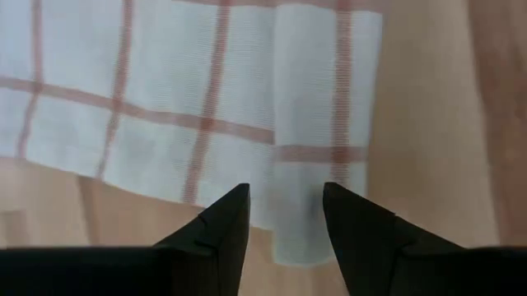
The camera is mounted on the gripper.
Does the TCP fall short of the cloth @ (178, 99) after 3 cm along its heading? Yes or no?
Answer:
Yes.
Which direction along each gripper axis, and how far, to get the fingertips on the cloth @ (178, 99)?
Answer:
The gripper should go 2.3 in left, 1.3 in up and 2.0 in forward.
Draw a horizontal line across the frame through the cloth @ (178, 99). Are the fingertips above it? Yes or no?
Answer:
No.
